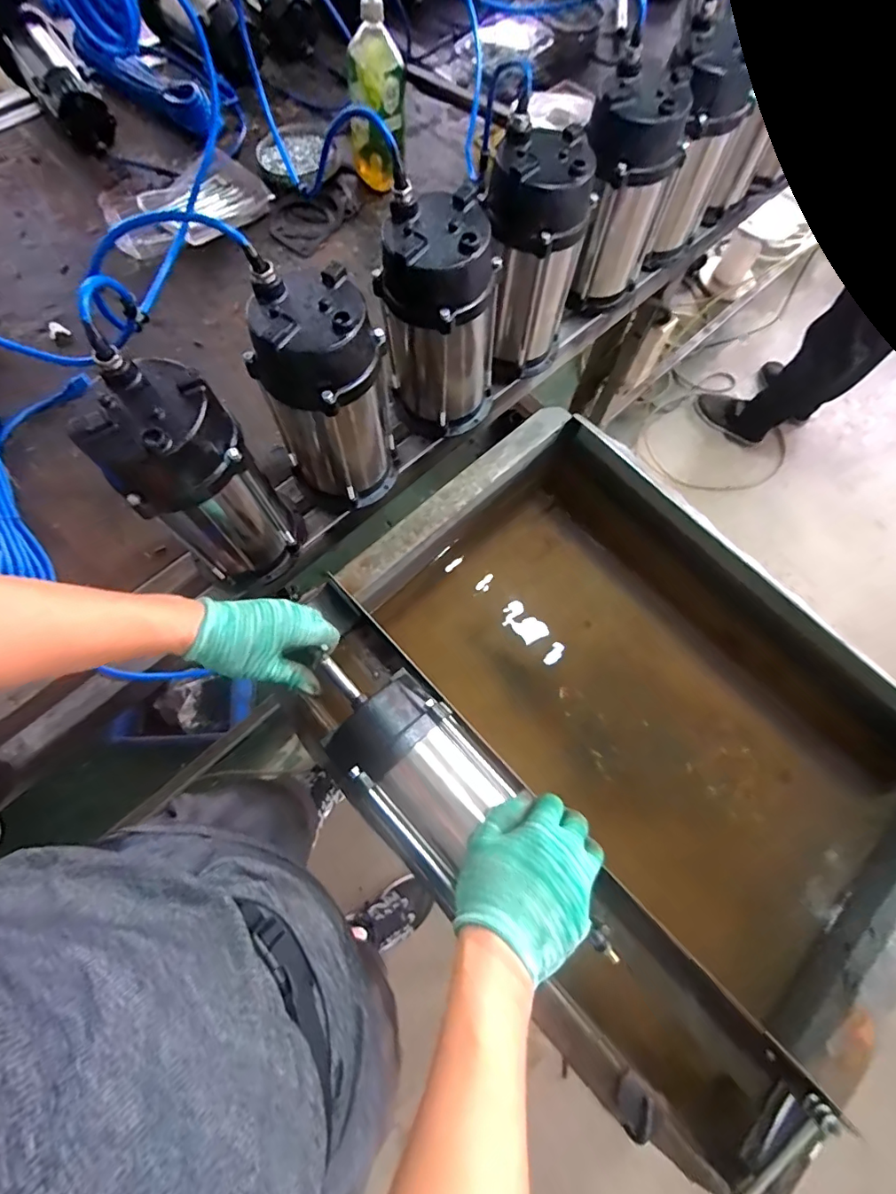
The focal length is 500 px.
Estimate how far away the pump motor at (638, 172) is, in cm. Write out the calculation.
Edge pixels: (646, 63), (607, 309)
Physical size ≈ 34.6 cm
Size in pixels = √((646 − 607)² + (309 − 63)²) = 249 px
Distance = focal length × physical size / size in pixels = 500 × 34.6 / 249 = 69.5 cm
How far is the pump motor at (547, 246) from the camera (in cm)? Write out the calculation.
Edge pixels: (546, 128), (509, 379)
Physical size ≈ 32.8 cm
Size in pixels = √((546 − 509)² + (379 − 128)²) = 254 px
Distance = focal length × physical size / size in pixels = 500 × 32.8 / 254 = 64.6 cm
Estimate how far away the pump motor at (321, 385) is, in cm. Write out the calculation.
Edge pixels: (311, 272), (334, 506)
Physical size ≈ 26.9 cm
Size in pixels = √((334 − 311)² + (506 − 272)²) = 235 px
Distance = focal length × physical size / size in pixels = 500 × 26.9 / 235 = 57.2 cm
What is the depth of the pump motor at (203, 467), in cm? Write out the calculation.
Edge pixels: (99, 358), (284, 572)
Physical size ≈ 30.6 cm
Size in pixels = √((284 − 99)² + (572 − 358)²) = 283 px
Distance = focal length × physical size / size in pixels = 500 × 30.6 / 283 = 54.1 cm
